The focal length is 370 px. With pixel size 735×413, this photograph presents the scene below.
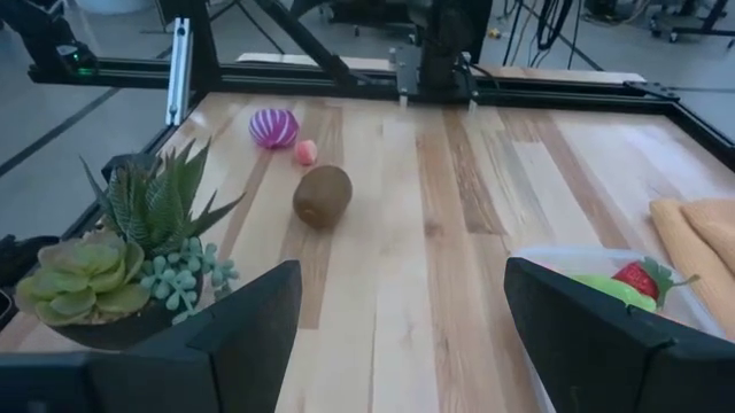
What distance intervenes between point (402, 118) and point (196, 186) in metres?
0.352

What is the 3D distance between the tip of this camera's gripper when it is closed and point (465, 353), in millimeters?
194

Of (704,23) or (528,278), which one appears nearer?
(528,278)

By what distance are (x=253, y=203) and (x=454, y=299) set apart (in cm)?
22.3

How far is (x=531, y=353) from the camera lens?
93 mm

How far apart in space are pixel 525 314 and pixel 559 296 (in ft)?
0.056

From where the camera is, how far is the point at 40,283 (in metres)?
0.210

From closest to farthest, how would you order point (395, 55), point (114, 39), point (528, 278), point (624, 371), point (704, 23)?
point (624, 371)
point (528, 278)
point (395, 55)
point (114, 39)
point (704, 23)

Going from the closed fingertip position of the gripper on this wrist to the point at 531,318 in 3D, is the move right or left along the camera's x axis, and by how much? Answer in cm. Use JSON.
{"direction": "right", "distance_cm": 2.9}

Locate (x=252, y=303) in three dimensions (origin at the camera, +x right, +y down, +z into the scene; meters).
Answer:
(-0.024, 0.019, 0.076)

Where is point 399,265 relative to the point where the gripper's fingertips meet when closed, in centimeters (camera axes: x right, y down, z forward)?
(1.6, 3.2, 22.4)

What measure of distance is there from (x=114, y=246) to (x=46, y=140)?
2.311m

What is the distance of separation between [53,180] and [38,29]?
1.494 metres

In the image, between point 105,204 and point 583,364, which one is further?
point 105,204

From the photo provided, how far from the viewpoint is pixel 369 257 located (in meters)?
0.339

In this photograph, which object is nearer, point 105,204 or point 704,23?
point 105,204

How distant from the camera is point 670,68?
3144mm

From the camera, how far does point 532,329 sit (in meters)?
0.091

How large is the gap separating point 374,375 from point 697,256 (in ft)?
1.013

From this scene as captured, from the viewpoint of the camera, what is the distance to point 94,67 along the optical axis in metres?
0.594

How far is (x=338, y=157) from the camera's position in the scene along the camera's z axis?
461 millimetres

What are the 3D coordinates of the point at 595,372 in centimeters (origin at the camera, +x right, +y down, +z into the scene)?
(4.3, 3.1, 7.0)

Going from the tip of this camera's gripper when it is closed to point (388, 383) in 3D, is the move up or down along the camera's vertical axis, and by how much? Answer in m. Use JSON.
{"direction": "down", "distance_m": 0.100}

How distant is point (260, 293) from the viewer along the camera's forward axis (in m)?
0.082

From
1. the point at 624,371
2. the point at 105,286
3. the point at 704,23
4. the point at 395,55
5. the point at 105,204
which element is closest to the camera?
the point at 624,371

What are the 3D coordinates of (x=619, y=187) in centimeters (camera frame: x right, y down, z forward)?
(29.5, -2.5, 43.6)

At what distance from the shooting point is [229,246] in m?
0.343
